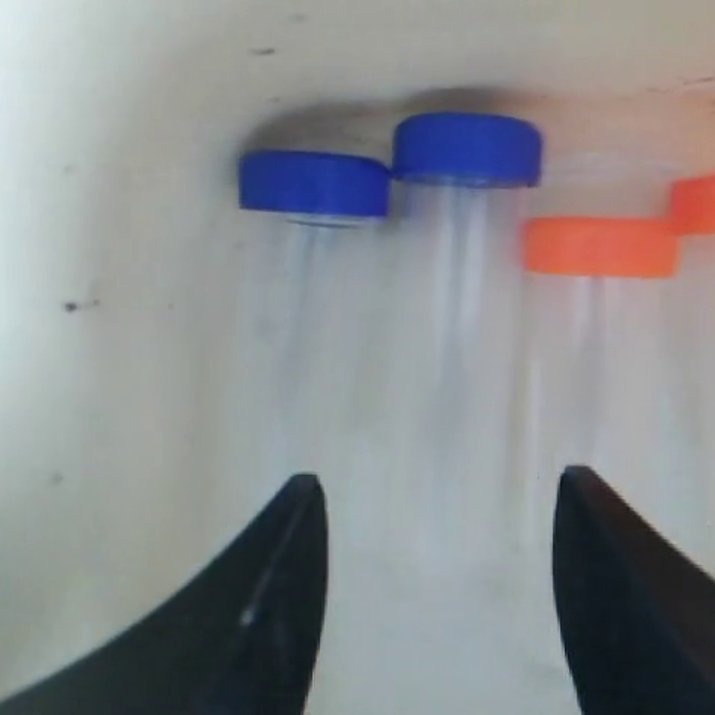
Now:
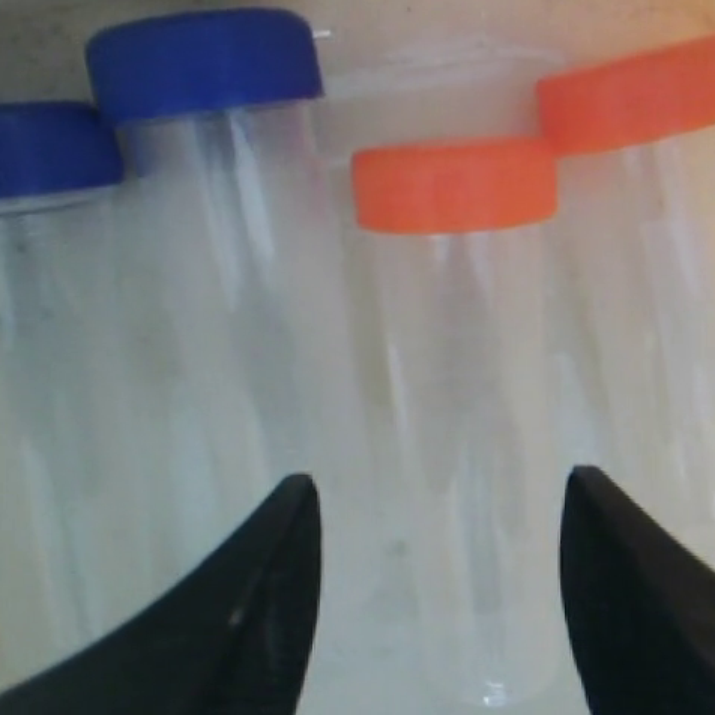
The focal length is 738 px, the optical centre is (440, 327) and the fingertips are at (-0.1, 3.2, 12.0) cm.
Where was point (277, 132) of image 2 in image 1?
[501, 206]
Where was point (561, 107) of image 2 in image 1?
[687, 201]
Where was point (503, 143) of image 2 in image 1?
[639, 221]
